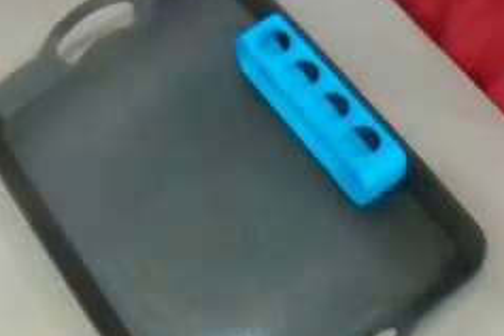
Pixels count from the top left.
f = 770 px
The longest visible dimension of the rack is 17.7 cm.
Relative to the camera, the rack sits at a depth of 59.7 cm.
